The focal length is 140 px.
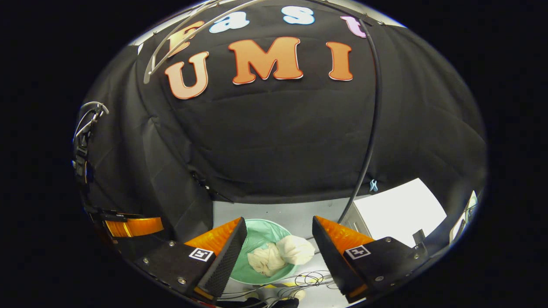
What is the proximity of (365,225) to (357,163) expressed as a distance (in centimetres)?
73.3

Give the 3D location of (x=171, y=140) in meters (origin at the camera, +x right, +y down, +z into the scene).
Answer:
(-0.763, -0.117, 0.830)

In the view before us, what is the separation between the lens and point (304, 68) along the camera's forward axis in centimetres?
60.1

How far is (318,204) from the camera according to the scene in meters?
1.34

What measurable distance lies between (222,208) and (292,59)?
1676 mm

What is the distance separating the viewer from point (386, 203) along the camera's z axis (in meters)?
0.46

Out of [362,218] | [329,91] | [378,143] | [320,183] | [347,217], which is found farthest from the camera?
[320,183]

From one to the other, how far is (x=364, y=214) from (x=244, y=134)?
0.84 metres

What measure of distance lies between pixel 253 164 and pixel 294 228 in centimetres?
83.0

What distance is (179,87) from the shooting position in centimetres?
62.6

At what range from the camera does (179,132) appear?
81.5cm

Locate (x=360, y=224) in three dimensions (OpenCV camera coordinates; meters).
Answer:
(0.363, 0.331, 0.429)

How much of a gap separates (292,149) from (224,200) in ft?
3.34

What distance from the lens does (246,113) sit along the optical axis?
79.3 cm

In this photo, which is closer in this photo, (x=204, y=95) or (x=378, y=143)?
(x=204, y=95)

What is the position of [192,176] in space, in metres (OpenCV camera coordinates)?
(-0.711, 0.215, 1.058)

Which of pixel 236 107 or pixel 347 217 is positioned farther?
pixel 236 107

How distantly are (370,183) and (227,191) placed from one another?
4.689 ft

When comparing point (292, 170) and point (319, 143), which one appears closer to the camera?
point (319, 143)

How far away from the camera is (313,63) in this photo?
57.9 cm

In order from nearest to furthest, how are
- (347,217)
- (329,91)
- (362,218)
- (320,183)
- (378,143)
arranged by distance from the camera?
(362,218) < (347,217) < (329,91) < (378,143) < (320,183)

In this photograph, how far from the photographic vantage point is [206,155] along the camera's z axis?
0.98 meters

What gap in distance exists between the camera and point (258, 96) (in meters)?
0.72
